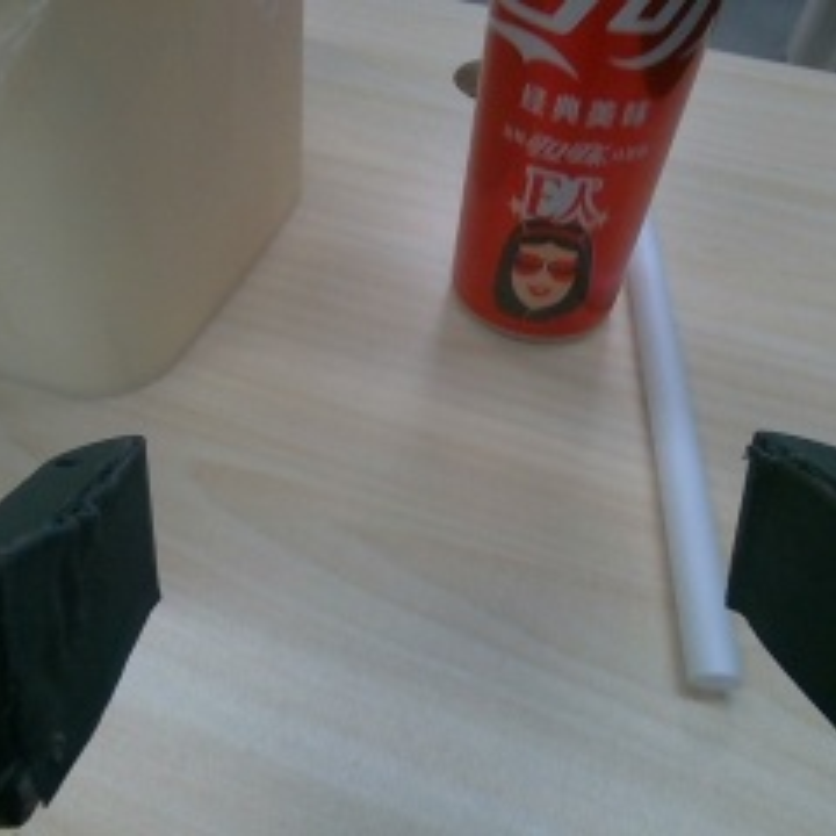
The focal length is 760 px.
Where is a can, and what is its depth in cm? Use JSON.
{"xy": [590, 71], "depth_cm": 18.0}
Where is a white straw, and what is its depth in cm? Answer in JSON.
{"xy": [705, 632], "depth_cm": 17.8}
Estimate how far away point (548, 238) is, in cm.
21.7
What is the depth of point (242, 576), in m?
0.195
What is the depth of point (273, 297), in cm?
26.2
